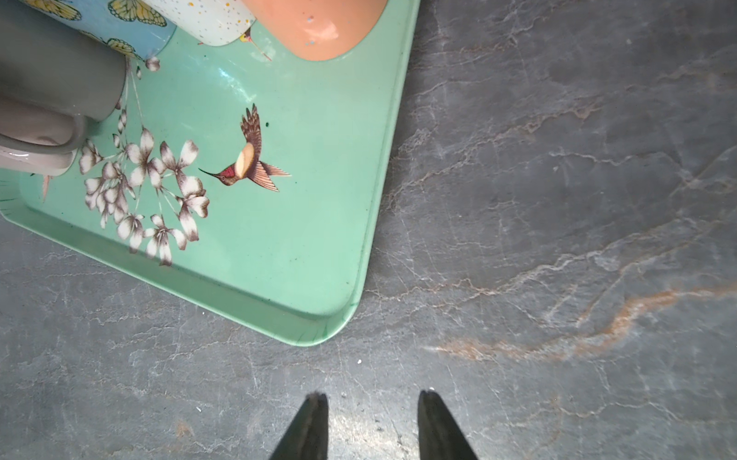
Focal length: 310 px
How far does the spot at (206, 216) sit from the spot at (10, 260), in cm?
That's roughly 31.7cm.
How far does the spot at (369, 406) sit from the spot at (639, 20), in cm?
That's roughly 24.0cm.
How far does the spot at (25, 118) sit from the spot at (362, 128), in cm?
That's roughly 30.2cm.
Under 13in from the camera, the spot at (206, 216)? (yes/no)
yes
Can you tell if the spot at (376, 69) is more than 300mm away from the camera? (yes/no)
no
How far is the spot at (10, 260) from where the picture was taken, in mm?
Approximately 363mm.
